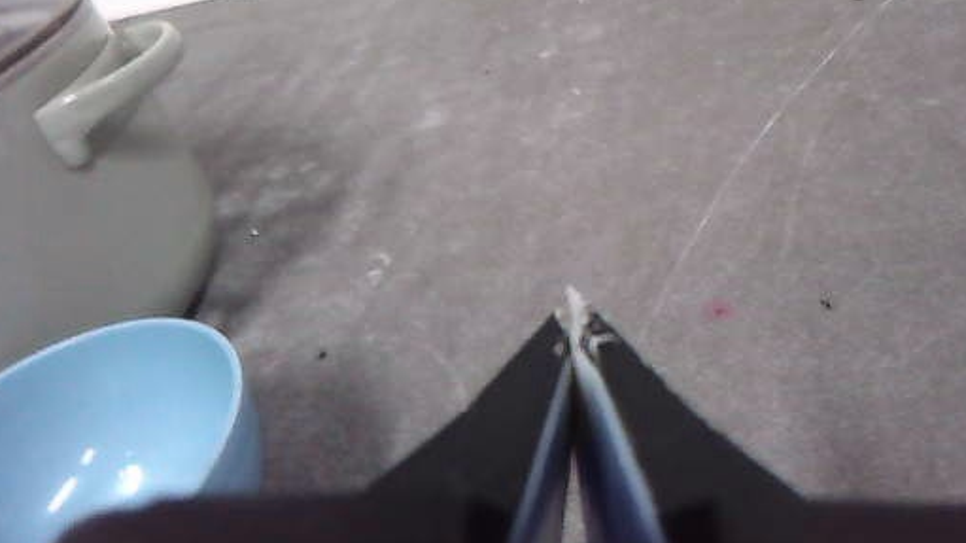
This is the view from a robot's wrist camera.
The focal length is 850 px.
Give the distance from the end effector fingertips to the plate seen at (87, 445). 236 mm.
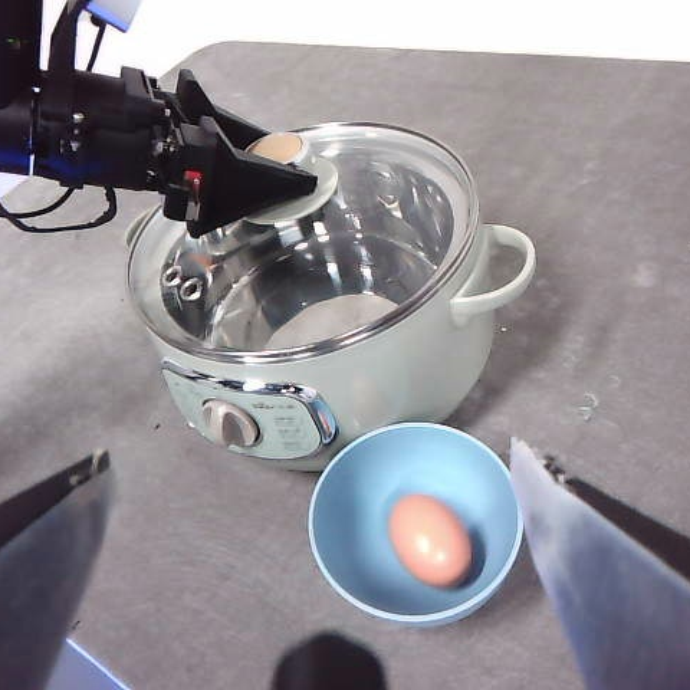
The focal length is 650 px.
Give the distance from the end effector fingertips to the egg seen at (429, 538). 257 mm.
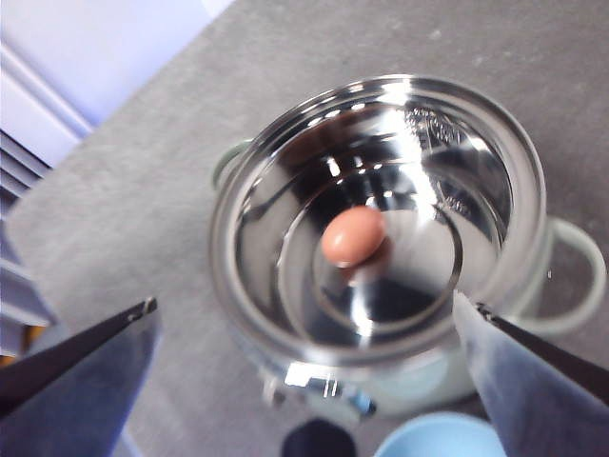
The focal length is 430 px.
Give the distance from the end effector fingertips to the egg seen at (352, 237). 213 mm.
